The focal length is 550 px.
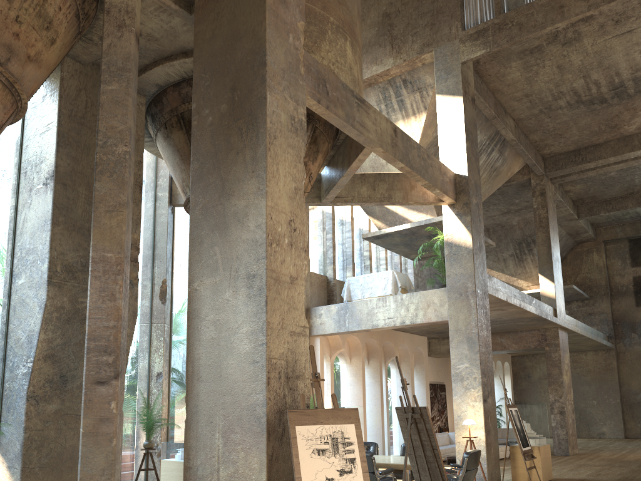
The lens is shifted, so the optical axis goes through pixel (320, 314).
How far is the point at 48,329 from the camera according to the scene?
7.00 m

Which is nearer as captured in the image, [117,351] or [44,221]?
[117,351]

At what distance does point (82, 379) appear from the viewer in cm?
748

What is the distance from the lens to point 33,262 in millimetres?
7247

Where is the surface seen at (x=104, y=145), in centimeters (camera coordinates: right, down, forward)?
(-220, -173, 561)

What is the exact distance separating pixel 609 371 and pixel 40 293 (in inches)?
933

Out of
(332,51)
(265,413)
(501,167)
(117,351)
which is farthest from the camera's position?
(501,167)

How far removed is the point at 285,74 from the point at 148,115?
4.19 meters

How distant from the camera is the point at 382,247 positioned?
16.2 metres

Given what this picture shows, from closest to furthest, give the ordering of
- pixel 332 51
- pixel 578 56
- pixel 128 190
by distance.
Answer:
1. pixel 128 190
2. pixel 332 51
3. pixel 578 56

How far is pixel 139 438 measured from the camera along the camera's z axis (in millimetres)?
35383

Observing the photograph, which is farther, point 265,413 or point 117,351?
point 117,351

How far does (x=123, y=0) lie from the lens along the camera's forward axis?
590 centimetres

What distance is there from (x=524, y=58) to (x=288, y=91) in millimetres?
9363

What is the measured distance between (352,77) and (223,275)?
194 inches

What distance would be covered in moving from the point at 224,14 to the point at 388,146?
401 centimetres

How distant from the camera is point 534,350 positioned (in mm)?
17919

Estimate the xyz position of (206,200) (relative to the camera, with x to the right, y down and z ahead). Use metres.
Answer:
(-1.17, -1.18, 5.64)

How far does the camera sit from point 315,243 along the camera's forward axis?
3381 cm

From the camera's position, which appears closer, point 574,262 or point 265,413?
point 265,413

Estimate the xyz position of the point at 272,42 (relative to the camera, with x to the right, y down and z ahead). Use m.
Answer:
(-0.48, -2.70, 5.47)

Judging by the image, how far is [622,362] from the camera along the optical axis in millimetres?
24104

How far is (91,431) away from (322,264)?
157ft
